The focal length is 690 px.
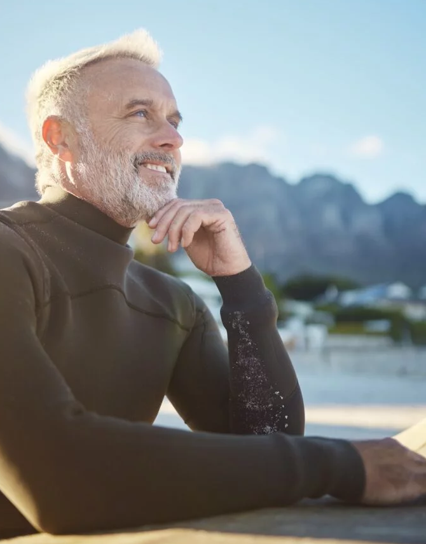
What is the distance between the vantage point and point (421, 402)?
11.9 metres

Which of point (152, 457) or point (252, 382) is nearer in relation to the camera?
point (152, 457)

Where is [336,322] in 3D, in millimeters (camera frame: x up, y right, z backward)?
(-2871, 6944, -38800)

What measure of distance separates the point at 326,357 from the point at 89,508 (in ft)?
72.6

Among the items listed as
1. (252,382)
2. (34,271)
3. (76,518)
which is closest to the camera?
(76,518)

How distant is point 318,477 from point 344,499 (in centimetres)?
11

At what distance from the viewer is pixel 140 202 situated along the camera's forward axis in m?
2.31

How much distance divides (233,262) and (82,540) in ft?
3.75

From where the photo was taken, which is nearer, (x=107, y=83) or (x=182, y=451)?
(x=182, y=451)

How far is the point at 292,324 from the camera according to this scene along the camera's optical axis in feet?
109

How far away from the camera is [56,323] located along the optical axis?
189 cm

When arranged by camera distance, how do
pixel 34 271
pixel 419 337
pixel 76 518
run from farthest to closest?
pixel 419 337 > pixel 34 271 > pixel 76 518

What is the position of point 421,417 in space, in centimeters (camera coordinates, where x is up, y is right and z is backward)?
(-194, 277, -914)

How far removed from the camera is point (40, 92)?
2.51 meters

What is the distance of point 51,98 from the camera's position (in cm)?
246

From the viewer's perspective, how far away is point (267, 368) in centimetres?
224

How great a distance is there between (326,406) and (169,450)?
9.37 metres

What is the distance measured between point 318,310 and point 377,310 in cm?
1161

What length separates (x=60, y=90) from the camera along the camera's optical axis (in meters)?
2.45

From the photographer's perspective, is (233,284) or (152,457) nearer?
(152,457)

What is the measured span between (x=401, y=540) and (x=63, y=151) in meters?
1.70

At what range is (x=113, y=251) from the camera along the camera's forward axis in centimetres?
221

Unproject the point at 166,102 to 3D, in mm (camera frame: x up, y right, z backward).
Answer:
(600, -166, -2450)
